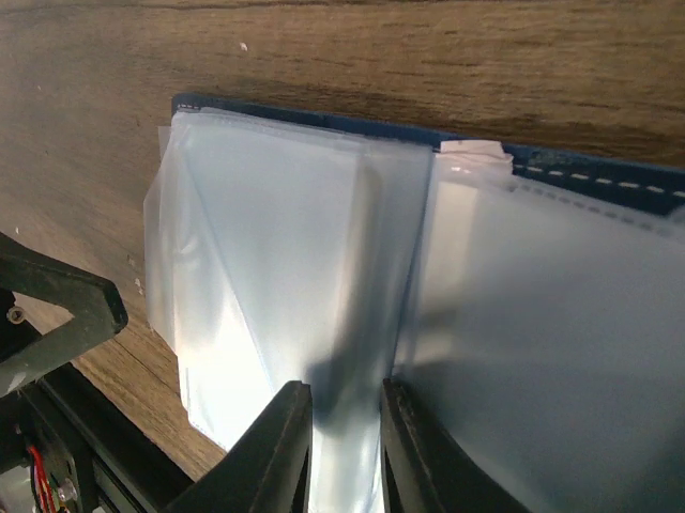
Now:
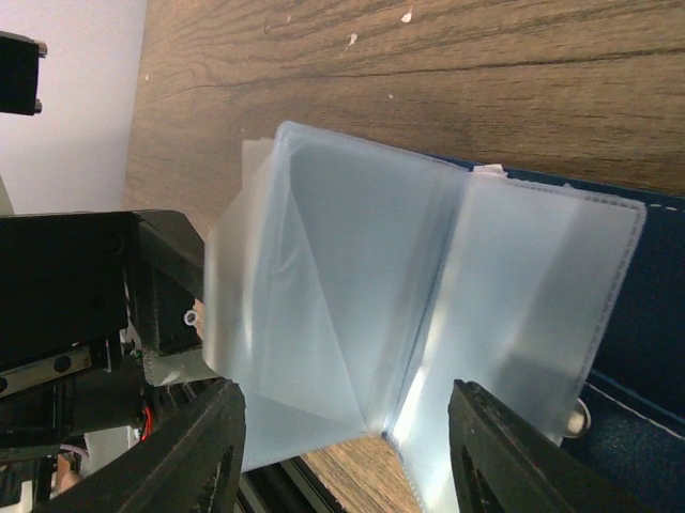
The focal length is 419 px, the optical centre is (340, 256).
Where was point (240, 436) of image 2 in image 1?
on the gripper
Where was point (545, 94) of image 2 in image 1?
[503, 58]
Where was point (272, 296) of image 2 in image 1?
moved
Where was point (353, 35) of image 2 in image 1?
out of view
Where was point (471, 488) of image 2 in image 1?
on the gripper
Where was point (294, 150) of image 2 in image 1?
moved
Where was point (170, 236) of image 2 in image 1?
moved
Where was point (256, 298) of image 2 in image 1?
moved
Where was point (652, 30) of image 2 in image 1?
out of view
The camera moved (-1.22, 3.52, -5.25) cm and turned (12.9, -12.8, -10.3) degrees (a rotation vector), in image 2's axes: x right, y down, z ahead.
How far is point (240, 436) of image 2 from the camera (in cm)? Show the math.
Match in image 1: it moves with the camera, so can't triangulate
Depth ≈ 9.8 cm
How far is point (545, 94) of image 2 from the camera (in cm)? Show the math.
Match in image 1: (503, 58)
Lens distortion: small
With the camera's turn undone = (503, 58) rotated by (-12.9, 12.8, 10.3) degrees = (633, 188)
Shift in y = 188 − 94 = 94 px
Pixels from centre = 188 − 256 = -68 px
Depth = (focal length × move down − pixels from centre × move ahead) ÷ shift = (419 × 3.52 − (-68) × (-5.25)) ÷ 94 = (1474.88 − 357) ÷ 94 = 1117.88 ÷ 94 = 11.9 cm
